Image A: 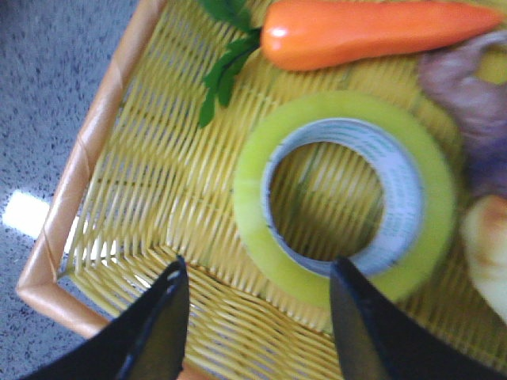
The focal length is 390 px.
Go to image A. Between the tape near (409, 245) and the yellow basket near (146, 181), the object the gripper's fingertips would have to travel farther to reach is the yellow basket.
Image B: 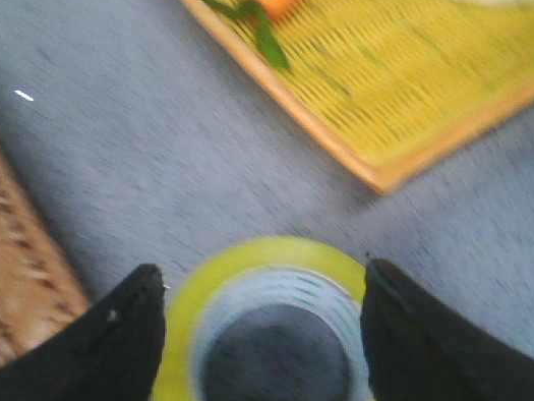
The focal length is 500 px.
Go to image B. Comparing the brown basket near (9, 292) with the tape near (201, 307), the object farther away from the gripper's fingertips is the brown basket.
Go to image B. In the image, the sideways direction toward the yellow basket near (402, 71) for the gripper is right.
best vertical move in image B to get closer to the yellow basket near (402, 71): up
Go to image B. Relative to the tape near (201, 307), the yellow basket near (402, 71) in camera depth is farther.
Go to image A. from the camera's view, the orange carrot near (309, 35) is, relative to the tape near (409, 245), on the left.
